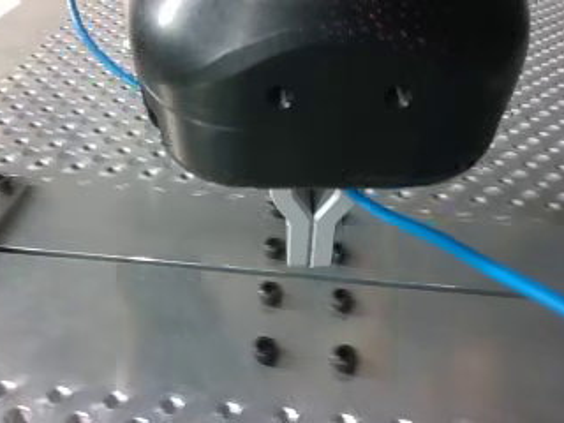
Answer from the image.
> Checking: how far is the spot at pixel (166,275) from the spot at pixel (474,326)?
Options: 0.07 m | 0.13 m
0.13 m
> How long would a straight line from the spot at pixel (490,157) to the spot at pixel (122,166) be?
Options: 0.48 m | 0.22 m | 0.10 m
0.22 m
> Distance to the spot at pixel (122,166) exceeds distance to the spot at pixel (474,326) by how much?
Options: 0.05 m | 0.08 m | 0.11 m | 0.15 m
0.08 m
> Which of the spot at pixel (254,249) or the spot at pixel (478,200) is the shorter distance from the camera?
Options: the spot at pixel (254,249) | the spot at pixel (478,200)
the spot at pixel (254,249)
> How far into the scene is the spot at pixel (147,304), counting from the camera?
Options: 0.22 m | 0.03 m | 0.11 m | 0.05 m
0.22 m
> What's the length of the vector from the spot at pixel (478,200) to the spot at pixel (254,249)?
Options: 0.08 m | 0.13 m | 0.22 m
0.13 m
